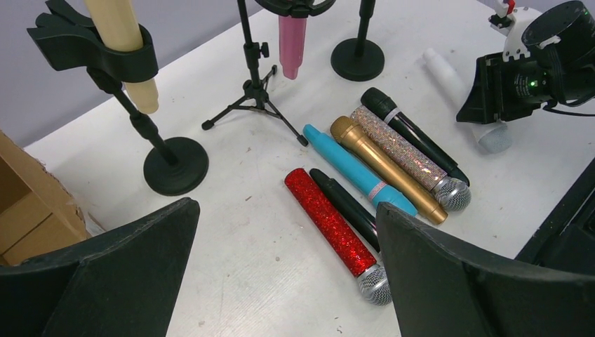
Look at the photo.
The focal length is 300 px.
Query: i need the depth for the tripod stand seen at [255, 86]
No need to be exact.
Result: I'd estimate 505 millimetres.
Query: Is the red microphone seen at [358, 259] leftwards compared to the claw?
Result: No.
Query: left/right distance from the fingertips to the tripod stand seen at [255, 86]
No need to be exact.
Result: 67 millimetres to the left to line up with the tripod stand seen at [255, 86].
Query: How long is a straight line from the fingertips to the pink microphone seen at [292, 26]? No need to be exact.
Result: 267 millimetres away.
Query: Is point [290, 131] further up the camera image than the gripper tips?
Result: Yes.
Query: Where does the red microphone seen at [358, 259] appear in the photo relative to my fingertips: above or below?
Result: In the photo, the red microphone seen at [358, 259] is below the fingertips.
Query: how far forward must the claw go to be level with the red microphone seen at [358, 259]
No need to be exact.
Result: Around 92 millimetres forward.
